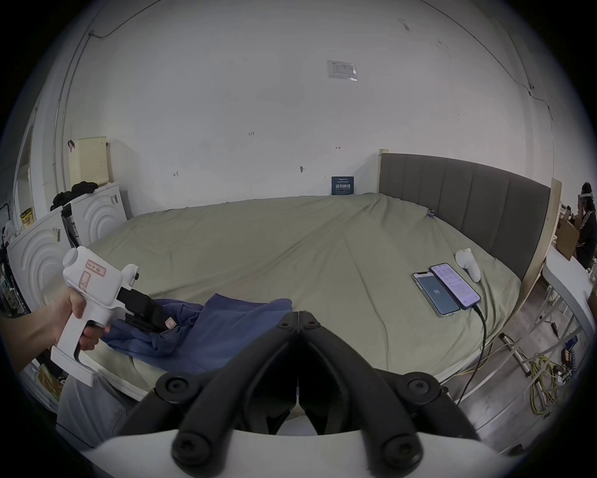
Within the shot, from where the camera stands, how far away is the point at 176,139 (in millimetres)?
991

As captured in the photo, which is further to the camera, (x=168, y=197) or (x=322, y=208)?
(x=168, y=197)

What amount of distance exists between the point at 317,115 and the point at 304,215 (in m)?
0.816

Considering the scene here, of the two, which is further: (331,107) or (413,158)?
(331,107)

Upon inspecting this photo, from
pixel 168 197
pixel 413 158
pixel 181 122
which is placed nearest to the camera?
pixel 413 158

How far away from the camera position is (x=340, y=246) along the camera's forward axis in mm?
520

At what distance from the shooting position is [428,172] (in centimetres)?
65.6

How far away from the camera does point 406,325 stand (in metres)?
0.259

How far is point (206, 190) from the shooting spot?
1191mm

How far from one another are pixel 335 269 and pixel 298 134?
3.429ft

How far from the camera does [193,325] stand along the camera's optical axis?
26.1 cm

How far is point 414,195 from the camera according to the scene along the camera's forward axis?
2.613 ft

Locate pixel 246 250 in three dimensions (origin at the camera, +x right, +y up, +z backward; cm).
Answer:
(-15.7, -3.4, -52.0)

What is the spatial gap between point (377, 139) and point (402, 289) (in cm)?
123.2

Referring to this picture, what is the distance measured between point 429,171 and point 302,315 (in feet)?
2.978

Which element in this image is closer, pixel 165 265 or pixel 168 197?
pixel 165 265

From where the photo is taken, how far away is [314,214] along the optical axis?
0.783 meters

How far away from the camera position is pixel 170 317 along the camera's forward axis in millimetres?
242

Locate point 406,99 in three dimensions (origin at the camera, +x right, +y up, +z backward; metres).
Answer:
(0.896, 1.154, -0.972)

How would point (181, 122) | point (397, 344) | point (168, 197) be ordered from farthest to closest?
point (168, 197)
point (181, 122)
point (397, 344)

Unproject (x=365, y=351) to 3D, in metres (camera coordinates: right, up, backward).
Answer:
(0.105, -0.175, -0.228)

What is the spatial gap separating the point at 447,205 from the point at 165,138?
182.8cm

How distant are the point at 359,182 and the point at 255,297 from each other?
1213 millimetres
